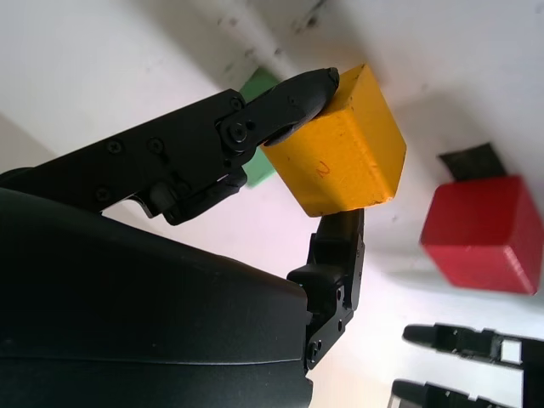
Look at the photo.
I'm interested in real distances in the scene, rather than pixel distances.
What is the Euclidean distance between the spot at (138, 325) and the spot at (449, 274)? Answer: About 19.3 cm
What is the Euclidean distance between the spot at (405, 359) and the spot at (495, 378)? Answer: About 15.6 cm
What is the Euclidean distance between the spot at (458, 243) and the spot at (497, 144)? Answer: About 5.5 cm
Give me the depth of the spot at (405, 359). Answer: About 59.5 cm
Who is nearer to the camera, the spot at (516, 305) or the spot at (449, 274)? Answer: The spot at (449, 274)
